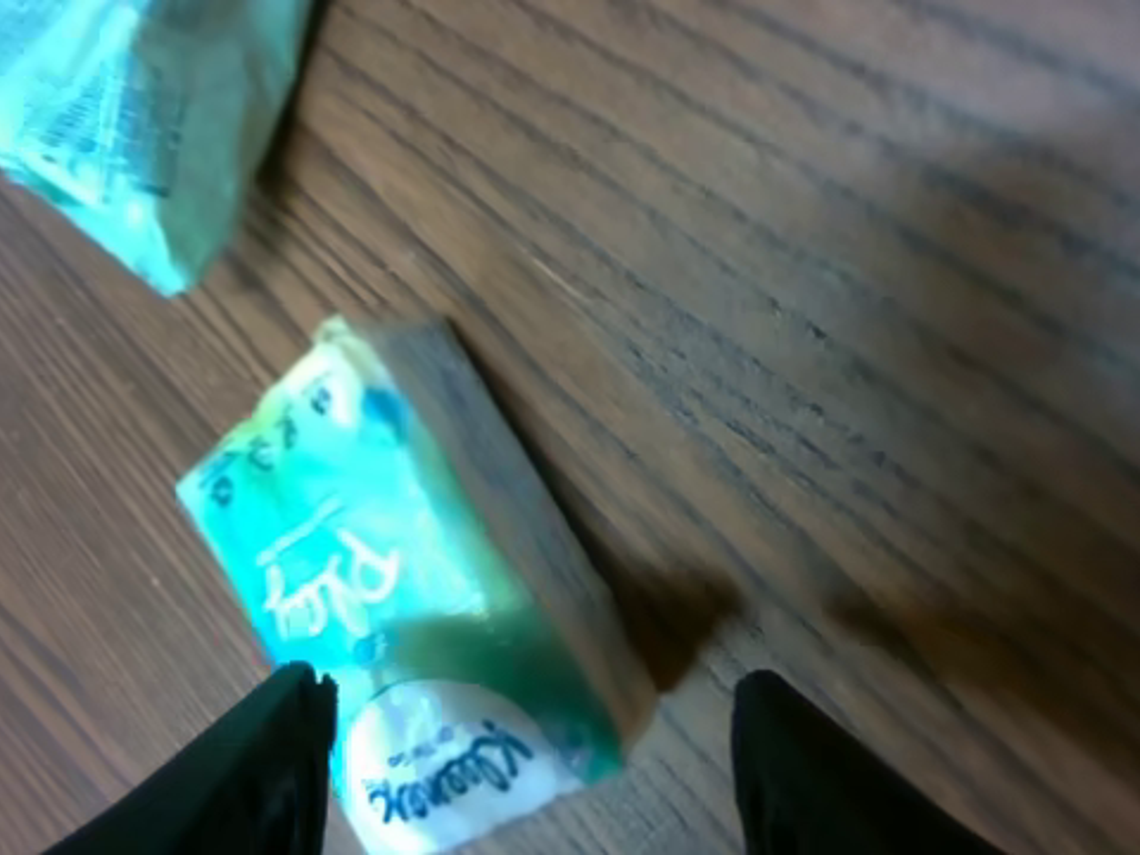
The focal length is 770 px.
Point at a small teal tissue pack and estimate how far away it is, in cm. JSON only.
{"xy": [426, 604], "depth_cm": 10.3}
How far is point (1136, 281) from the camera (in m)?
0.088
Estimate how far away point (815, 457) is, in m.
0.108
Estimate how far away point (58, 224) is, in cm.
17.7
